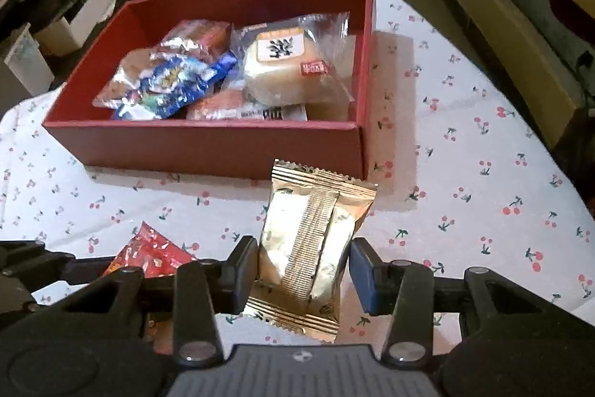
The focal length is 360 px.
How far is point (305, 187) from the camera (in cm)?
15.9
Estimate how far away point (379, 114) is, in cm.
29.3
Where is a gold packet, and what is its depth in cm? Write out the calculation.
Location: (315, 211)
Edge pixels: (283, 327), (327, 171)
Apparent size = sqrt((327 - 283)^2 + (327 - 171)^2) = 162 px
Actual size: about 7.2 cm
Distance from the camera = focal length * actual size / apparent size = 360 * 7.2 / 162 = 16.0 cm
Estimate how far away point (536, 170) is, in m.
0.24
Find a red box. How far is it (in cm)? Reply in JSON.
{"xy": [236, 148], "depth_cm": 24.3}
